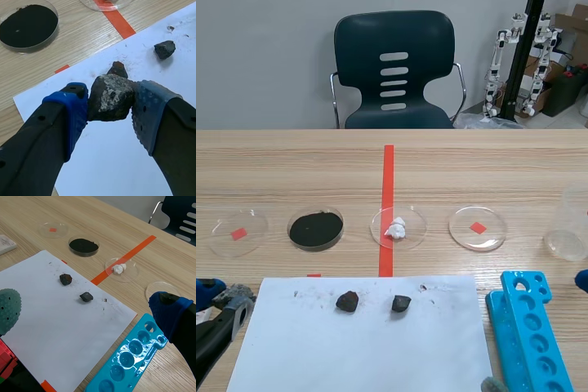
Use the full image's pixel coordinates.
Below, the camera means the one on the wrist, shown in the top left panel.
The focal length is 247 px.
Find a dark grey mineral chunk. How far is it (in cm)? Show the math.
Position in the image: (111, 97)
Endpoints: (111, 74), (111, 121)
Span in pixels = 121 - 74 = 47 px
True span ≈ 2.9 cm
Distance from the camera = focal length × true span / span in pixels = 247 × 2.9 / 47 = 15.2 cm
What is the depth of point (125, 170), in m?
0.255
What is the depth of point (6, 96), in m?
0.298
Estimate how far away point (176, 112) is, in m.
0.109
